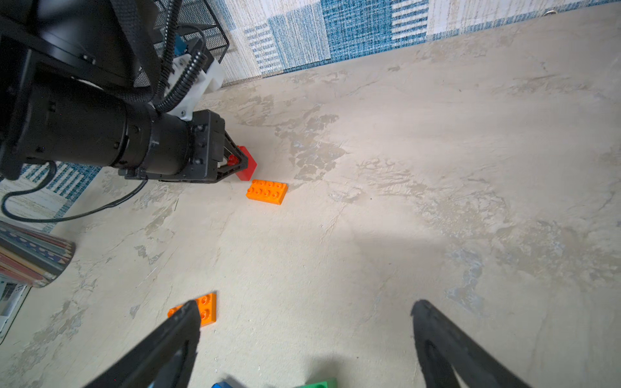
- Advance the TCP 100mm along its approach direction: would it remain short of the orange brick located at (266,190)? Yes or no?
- yes
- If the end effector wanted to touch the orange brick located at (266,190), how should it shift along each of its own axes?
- You'd move 2.6in to the left, 2.5in down and 9.7in forward.
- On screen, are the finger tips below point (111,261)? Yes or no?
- Yes.
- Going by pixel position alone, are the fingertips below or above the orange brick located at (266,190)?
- The fingertips appear below the orange brick located at (266,190) in the picture.
